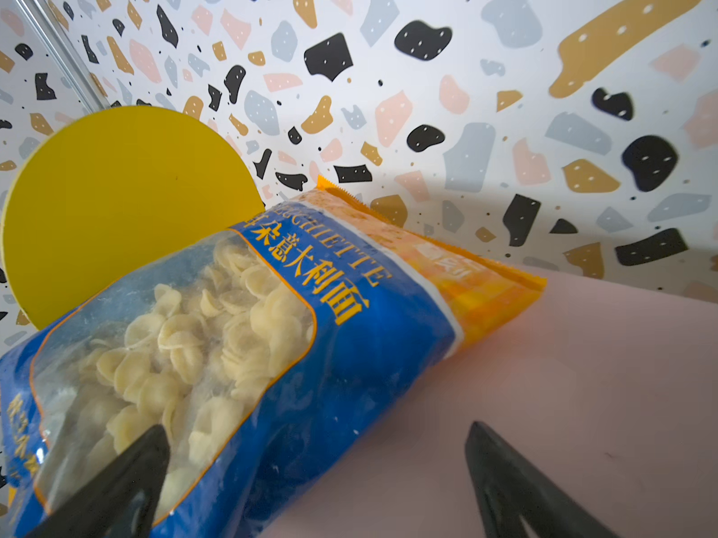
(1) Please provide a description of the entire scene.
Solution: A blue and orange bag of pasta with a transparent window lies on a pale pink surface, with a round yellow object behind it. The background is a white surface patterned with irregular black, pink, grey and mustard shapes. Two dark, blurred gripper fingers are visible at the bottom edge of the view.
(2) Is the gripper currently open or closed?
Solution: The gripper is open.
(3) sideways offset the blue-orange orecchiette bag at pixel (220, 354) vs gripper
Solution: left 41 mm
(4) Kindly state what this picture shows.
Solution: The picture shows a packaged bag of shell-like pasta resting on a pink surface in front of a terrazzo-patterned backdrop, viewed from a gripper-mounted camera.
